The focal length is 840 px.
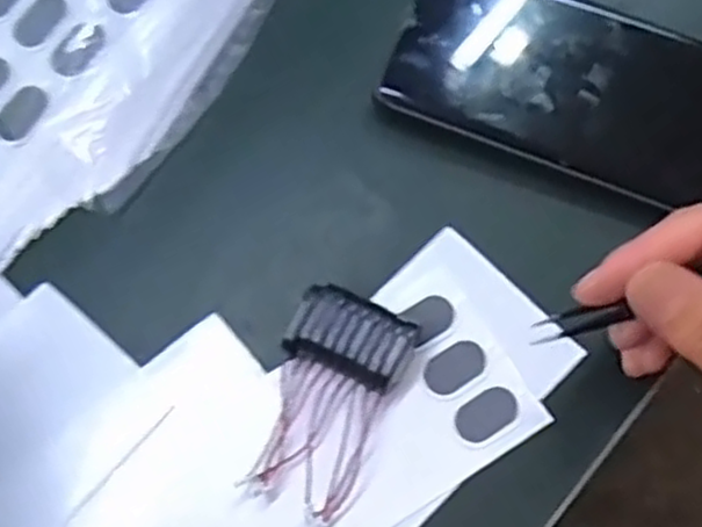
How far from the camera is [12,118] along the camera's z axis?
0.339 meters

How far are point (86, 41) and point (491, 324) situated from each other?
0.200 m

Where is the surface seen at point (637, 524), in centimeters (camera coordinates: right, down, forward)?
(33.9, 30.8, 96.7)

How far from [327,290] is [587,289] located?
0.096 m

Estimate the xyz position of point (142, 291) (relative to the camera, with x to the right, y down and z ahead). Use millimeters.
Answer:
(-82, 12, 334)

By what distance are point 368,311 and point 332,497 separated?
6.9cm

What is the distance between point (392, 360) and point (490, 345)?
0.138 ft

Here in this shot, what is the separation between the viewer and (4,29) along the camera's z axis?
0.353 metres

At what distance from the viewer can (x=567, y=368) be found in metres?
0.317

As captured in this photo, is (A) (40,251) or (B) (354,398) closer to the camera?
(B) (354,398)

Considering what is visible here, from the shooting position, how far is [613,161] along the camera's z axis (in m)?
0.333

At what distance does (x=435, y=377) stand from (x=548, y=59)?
13.6 centimetres

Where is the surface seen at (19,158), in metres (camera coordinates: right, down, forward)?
(-0.131, -0.041, 0.338)

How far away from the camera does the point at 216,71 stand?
0.360m

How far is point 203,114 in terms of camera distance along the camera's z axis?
1.171ft

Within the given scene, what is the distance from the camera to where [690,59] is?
0.335 metres

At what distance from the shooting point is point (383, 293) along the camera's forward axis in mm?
329

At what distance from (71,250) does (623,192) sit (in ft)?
0.719

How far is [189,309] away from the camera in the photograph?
1.090ft

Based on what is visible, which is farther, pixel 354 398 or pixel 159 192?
pixel 159 192

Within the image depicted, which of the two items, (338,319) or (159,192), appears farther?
(159,192)
